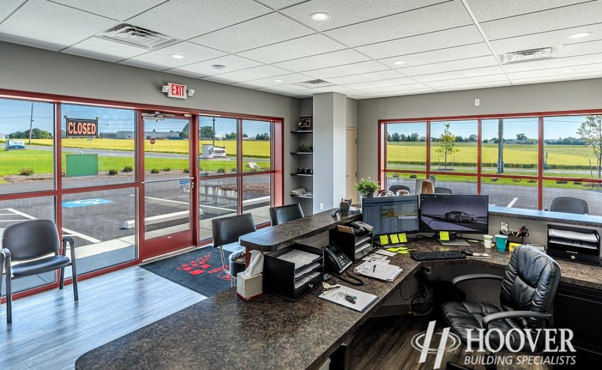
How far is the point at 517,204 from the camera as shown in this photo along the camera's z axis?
6.21 meters

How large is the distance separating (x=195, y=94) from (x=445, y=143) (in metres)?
4.67

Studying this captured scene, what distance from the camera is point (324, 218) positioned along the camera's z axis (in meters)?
2.92

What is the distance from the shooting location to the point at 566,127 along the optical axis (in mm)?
5633

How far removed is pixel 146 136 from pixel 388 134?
4.70 meters

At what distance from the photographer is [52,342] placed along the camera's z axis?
2.95 metres

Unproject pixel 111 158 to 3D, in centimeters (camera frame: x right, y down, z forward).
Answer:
(-253, -36, 464)

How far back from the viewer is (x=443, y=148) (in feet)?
22.2

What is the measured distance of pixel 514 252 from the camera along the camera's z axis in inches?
98.3

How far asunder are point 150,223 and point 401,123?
5.09 m

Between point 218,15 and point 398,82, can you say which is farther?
point 398,82

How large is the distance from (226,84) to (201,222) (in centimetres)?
233

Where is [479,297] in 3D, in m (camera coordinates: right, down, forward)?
(1.68, 1.06, 3.27)

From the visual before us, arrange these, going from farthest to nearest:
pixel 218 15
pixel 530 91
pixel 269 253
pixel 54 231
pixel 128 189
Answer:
pixel 530 91 → pixel 128 189 → pixel 54 231 → pixel 218 15 → pixel 269 253

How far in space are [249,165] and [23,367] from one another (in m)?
4.51

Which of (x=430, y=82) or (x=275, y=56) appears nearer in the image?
(x=275, y=56)

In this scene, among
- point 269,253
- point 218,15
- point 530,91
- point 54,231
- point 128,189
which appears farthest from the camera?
point 530,91

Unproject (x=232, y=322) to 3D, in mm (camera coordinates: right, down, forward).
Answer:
(-349, 694, 1765)

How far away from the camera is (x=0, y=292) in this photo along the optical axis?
126 inches

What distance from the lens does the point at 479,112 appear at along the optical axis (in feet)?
20.4

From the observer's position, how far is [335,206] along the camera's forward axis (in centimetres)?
636

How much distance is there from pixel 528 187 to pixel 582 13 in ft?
13.0

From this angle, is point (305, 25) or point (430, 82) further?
point (430, 82)
